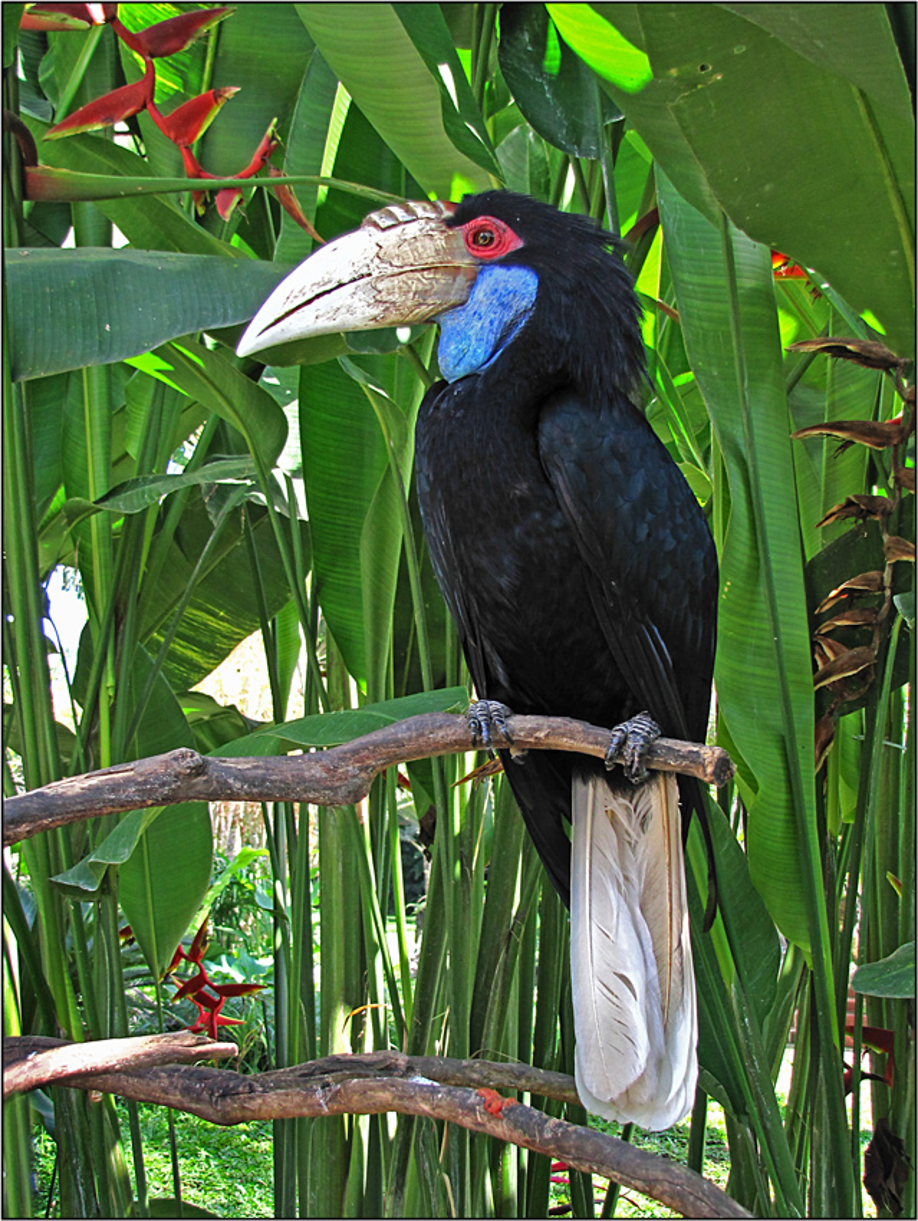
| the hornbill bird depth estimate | 1.28 m. |
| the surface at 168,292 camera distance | 1.22 m. |
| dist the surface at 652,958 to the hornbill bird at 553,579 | 0.31 m. |
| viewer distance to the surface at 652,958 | 1.24 m. |
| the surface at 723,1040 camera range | 1.23 m. |
